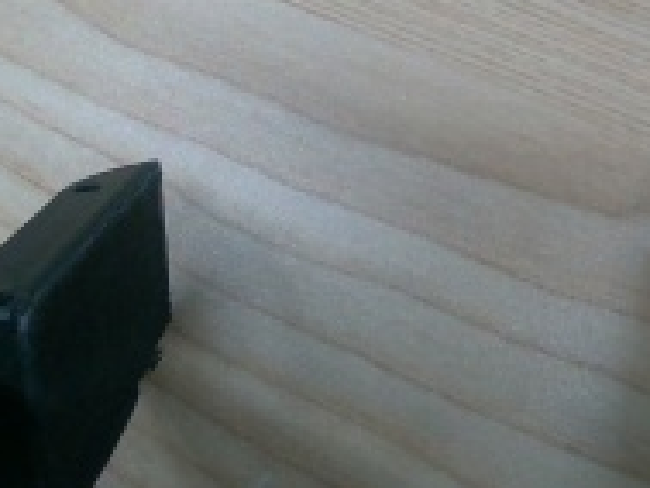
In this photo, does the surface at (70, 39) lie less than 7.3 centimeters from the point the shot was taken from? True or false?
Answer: False.
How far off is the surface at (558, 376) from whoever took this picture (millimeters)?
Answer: 103
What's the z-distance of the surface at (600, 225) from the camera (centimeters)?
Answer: 11
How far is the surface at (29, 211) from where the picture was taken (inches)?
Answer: 5
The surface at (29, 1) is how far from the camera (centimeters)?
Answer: 13
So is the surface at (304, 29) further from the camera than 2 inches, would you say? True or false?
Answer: True.
